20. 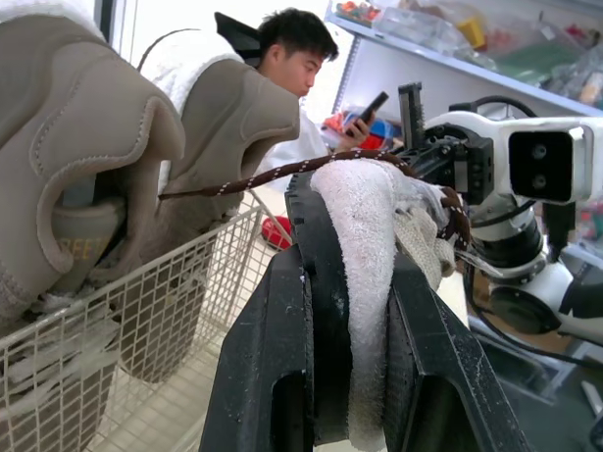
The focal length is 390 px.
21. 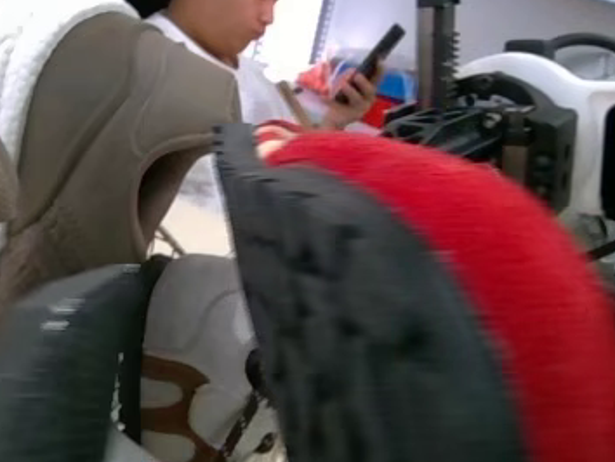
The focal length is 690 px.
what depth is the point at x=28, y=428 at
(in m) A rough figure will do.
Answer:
0.06 meters
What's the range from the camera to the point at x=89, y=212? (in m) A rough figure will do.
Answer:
0.25 meters
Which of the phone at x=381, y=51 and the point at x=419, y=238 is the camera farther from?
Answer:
the phone at x=381, y=51
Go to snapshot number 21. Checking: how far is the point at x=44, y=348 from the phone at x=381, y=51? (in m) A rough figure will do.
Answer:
1.12 meters
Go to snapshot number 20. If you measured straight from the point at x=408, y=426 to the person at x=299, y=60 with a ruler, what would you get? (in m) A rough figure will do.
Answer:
1.17 meters
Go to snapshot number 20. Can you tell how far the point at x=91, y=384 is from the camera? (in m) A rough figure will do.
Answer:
0.24 meters
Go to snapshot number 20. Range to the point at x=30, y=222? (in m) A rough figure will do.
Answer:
0.14 meters
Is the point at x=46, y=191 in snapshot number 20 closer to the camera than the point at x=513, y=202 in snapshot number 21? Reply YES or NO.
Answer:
NO
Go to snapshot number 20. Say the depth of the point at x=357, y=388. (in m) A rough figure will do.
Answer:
0.07 meters
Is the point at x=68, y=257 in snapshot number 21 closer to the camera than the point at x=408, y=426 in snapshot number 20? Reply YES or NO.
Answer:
NO
